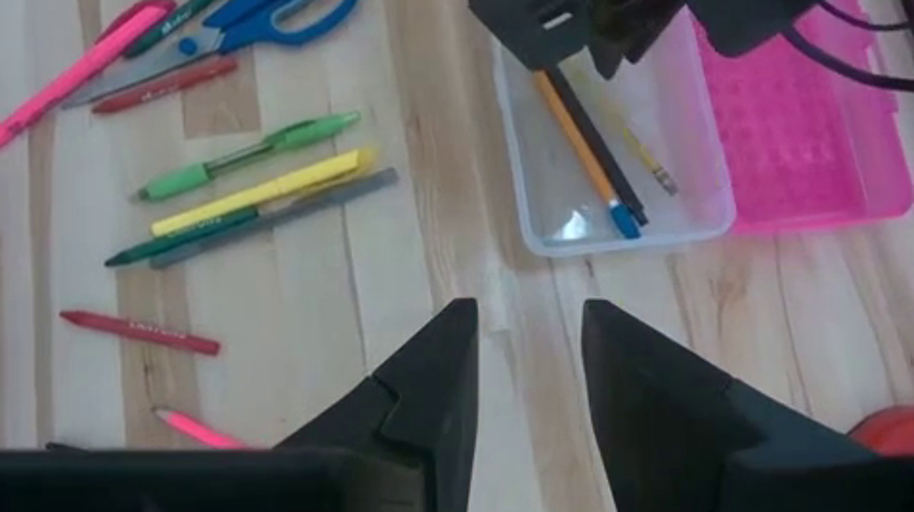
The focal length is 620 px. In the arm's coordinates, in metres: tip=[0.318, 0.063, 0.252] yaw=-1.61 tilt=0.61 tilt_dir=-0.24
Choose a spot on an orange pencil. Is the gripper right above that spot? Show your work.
Orange pencil: at (620, 214)
Going straight down, the gripper lands at: (426, 353)
Error right in the image ≈ 0.121 m
Error up in the image ≈ 0.085 m
Image right, in the arm's axes = (cos(yaw), sin(yaw)) = (cos(-1.61), sin(-1.61)) = (-0.039, -0.999)
Image up, in the arm's axes = (-sin(yaw), cos(yaw)) = (0.999, -0.039)
Move = error right × image right + error up × image up = 0.121 × (-0.039, -0.999) + 0.085 × (0.999, -0.039) = (0.080, -0.124) m
New position = tip + move = (0.318, 0.063) + (0.080, -0.124) = (0.398, -0.061) m
Distance to move = √(0.080² + (-0.124)²) = 0.148 m
Lined up (within 0.02 m)? 0.148 ≥ 0.02, so no
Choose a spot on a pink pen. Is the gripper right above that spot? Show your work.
Pink pen: at (123, 33)
Going straight down, the gripper lands at: (426, 353)
Error right in the image ≈ -0.190 m
Error up in the image ≈ 0.189 m
Image right, in the arm's axes = (cos(yaw), sin(yaw)) = (cos(-1.61), sin(-1.61)) = (-0.039, -0.999)
Image up, in the arm's axes = (-sin(yaw), cos(yaw)) = (0.999, -0.039)
Move = error right × image right + error up × image up = -0.190 × (-0.039, -0.999) + 0.189 × (0.999, -0.039) = (0.196, 0.182) m
New position = tip + move = (0.318, 0.063) + (0.196, 0.182) = (0.514, 0.245) m
Distance to move = √(0.196² + 0.182²) = 0.267 m
Lined up (within 0.02 m)? 0.267 ≥ 0.02, so no
